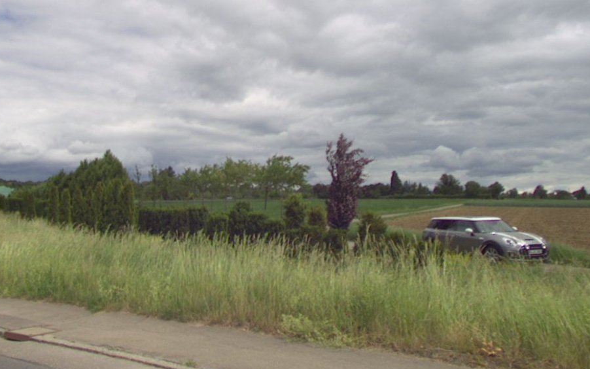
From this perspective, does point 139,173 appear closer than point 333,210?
No

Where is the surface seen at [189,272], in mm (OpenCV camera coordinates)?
(-1499, 1219, 9174)

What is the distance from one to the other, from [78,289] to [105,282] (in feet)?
1.62

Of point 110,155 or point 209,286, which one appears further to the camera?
point 110,155

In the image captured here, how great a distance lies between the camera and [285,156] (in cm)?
2991

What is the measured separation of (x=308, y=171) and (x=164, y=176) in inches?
725

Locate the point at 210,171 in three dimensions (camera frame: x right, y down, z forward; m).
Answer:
(-4.84, -0.72, 37.17)

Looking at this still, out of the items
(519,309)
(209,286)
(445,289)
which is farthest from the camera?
(209,286)

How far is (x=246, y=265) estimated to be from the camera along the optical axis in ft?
31.6

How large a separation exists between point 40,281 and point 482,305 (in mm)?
6862

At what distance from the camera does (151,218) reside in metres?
31.4

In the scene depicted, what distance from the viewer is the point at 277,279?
8.56 metres

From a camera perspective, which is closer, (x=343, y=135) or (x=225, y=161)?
(x=343, y=135)

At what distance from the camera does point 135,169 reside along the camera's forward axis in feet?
161

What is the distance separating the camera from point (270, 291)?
8.32 meters

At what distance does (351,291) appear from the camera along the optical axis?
7895 millimetres

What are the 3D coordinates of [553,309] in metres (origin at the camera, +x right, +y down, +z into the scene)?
(2.48, 1.18, 6.86)

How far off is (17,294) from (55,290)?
702 mm

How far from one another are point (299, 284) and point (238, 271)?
5.06ft

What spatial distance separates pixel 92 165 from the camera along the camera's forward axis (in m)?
63.2

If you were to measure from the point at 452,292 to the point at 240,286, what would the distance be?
2597mm

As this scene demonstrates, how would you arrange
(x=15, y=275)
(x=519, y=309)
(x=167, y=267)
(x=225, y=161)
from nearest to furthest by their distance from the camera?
(x=519, y=309) → (x=167, y=267) → (x=15, y=275) → (x=225, y=161)

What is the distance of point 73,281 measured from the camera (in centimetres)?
994
